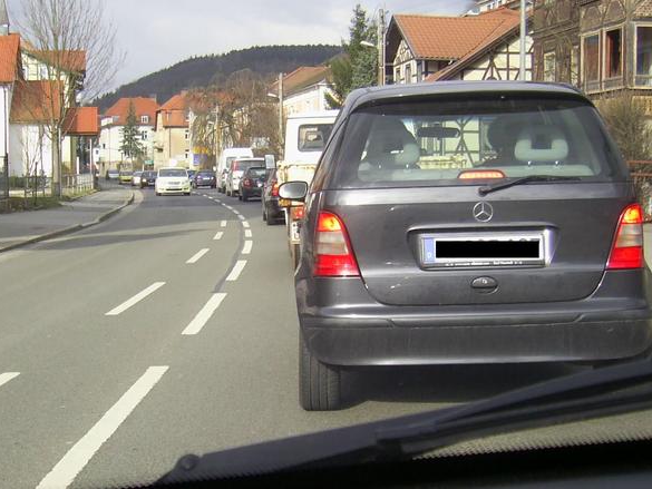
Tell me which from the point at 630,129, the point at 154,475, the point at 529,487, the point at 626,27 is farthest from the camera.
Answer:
the point at 626,27

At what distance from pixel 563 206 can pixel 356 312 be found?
119 cm

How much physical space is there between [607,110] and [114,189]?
140 ft

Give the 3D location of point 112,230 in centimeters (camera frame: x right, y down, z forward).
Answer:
(-579, -39, 2268)

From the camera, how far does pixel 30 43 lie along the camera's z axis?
37.8 metres

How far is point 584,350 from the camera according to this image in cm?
424

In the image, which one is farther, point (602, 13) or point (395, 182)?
point (602, 13)

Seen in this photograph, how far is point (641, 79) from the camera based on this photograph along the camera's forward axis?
98.0 ft

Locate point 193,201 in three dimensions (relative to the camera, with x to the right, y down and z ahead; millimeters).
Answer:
(-6257, -2051, 39513)

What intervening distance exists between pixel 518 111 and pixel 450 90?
39cm

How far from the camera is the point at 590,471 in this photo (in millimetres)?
2850

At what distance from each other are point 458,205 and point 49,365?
3.87m

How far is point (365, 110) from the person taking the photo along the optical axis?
4625 mm

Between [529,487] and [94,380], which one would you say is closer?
[529,487]

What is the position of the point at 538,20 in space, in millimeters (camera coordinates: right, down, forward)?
(9376, -9867, 36856)

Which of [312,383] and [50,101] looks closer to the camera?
[312,383]

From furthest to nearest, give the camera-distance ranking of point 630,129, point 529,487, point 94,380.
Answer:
1. point 630,129
2. point 94,380
3. point 529,487

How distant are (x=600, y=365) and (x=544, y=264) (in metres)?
0.66

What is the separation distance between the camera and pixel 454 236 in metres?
4.28

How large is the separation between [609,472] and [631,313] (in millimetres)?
1612

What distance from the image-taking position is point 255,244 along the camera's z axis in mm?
16972

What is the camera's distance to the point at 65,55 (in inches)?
1490

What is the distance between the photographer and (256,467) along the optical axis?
9.72ft
